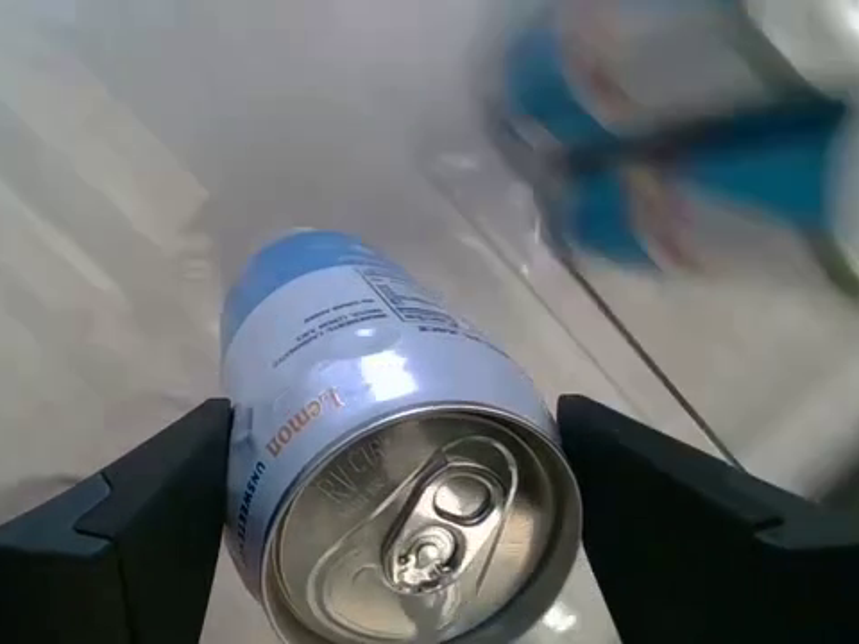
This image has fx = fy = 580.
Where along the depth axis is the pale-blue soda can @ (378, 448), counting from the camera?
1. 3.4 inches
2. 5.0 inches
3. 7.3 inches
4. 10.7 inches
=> 1
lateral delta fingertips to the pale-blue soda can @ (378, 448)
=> left by 0.2 inches
